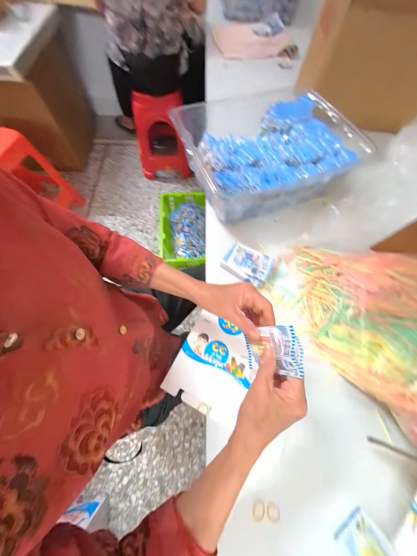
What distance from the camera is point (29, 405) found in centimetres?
17.1

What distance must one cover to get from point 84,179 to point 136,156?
0.40 meters

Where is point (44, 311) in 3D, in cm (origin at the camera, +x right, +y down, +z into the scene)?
(-17.9, 3.7, 21.2)

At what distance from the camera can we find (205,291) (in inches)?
12.03

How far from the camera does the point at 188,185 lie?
1370 mm

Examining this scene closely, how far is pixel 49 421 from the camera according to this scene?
0.18 metres

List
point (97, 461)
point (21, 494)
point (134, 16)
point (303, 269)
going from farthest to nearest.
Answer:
point (134, 16), point (303, 269), point (97, 461), point (21, 494)

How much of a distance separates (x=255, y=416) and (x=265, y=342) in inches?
3.68

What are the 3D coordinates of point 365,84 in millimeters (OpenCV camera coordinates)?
(660, -815, 815)

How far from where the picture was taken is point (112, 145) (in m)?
1.44

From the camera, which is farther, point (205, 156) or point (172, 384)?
point (205, 156)

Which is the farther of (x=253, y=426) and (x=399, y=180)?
(x=399, y=180)

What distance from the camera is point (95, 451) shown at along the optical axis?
7.90 inches

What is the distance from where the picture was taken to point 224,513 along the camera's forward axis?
19.8cm

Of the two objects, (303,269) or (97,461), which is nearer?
(97,461)

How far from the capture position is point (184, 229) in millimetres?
1166

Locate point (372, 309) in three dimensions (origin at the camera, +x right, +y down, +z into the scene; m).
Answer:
(0.341, 0.065, 0.403)

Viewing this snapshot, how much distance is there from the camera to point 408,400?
32.0 cm

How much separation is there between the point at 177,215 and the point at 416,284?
1.05 metres

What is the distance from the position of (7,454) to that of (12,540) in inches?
1.99

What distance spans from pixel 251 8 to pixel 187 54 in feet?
0.99

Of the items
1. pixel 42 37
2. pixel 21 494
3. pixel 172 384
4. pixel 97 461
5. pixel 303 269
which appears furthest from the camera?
pixel 42 37

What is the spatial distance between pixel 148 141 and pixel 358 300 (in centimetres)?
139.3
